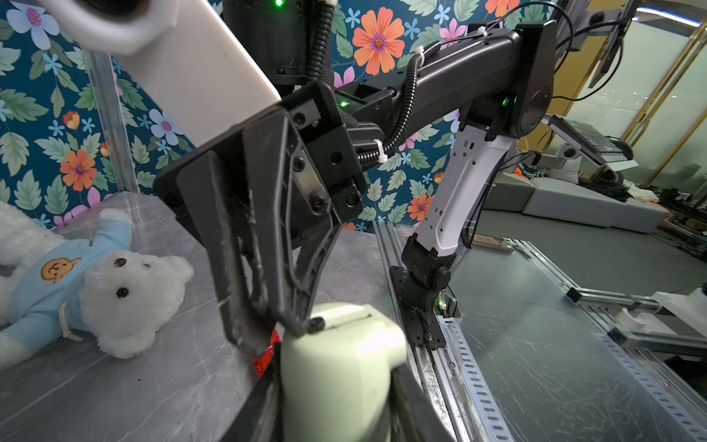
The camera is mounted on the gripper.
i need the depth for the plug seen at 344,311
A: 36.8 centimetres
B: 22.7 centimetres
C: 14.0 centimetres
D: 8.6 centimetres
D

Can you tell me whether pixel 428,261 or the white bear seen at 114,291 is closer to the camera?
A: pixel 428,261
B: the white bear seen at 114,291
B

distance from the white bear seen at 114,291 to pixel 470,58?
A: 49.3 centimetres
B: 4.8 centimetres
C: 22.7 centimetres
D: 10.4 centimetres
A

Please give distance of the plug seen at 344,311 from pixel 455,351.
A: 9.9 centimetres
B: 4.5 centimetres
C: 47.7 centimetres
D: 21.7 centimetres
C

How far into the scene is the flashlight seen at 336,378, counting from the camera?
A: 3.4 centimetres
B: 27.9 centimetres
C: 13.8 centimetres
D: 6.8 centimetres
D

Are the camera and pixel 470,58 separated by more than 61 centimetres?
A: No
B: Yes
A

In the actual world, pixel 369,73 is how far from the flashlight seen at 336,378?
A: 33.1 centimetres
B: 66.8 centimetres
B

